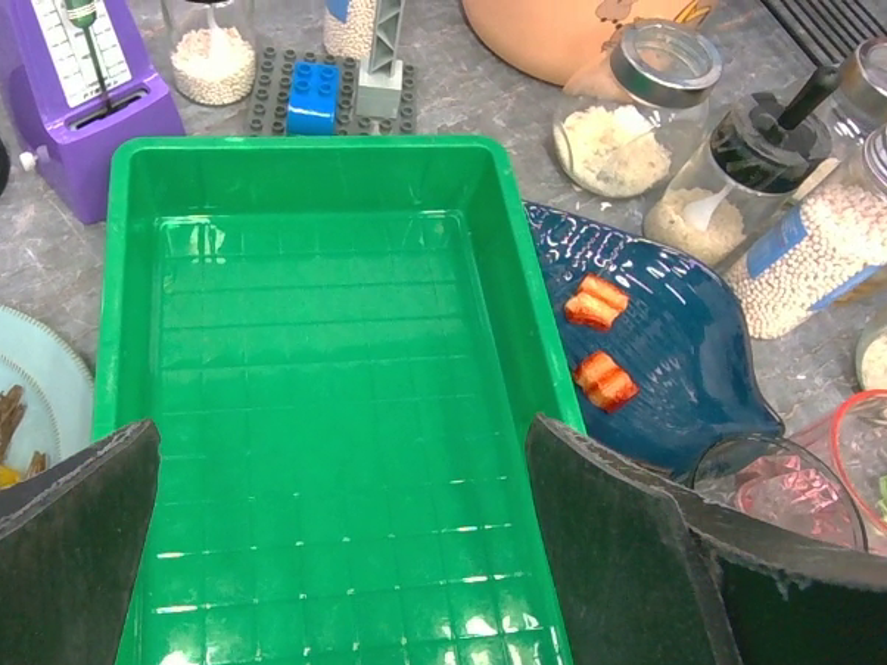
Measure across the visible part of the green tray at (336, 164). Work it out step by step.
Actual span ≈ 24.6 cm
Opposite edges: (93, 421), (582, 421)
Apparent span = 582 - 93 = 489 px
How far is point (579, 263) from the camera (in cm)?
42.7
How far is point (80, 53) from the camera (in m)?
0.357
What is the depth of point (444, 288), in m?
0.428
